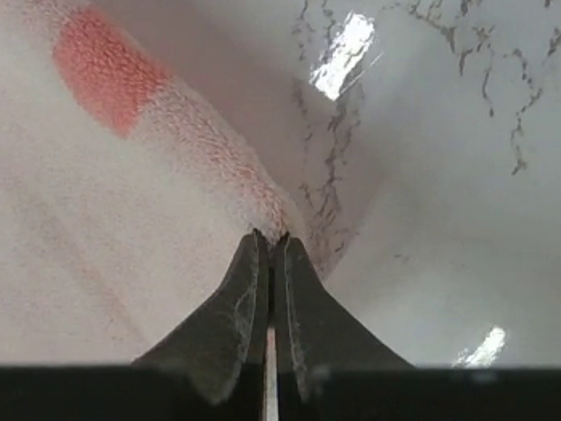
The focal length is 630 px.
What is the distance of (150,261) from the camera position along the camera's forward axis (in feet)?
0.67

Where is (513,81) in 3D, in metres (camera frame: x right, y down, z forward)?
(0.060, -0.033, 0.159)

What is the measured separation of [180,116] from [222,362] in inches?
3.60

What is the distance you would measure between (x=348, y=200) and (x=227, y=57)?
0.193ft

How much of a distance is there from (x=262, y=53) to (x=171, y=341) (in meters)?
0.12

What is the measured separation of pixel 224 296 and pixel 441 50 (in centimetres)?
9.8

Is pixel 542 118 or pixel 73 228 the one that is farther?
pixel 73 228

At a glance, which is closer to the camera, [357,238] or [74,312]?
[357,238]

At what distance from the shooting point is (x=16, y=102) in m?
0.22

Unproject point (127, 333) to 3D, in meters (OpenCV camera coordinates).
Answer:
(-0.054, 0.043, 0.225)

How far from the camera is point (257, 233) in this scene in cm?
14.9

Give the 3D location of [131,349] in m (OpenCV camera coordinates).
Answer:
(-0.053, 0.049, 0.227)

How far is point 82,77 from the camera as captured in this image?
169mm

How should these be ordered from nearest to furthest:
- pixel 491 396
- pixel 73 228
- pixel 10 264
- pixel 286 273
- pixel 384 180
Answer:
pixel 491 396, pixel 286 273, pixel 384 180, pixel 73 228, pixel 10 264

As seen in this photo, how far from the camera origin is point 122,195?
0.20 metres

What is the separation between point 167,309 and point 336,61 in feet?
0.32

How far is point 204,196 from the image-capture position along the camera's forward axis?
157mm

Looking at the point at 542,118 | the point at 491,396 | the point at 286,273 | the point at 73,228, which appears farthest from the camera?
the point at 73,228

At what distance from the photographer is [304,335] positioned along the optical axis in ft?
0.30

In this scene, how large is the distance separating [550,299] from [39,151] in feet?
0.57

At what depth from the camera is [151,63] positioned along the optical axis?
16.7cm

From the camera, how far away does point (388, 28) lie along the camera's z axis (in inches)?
6.74

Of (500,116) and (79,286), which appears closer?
(500,116)
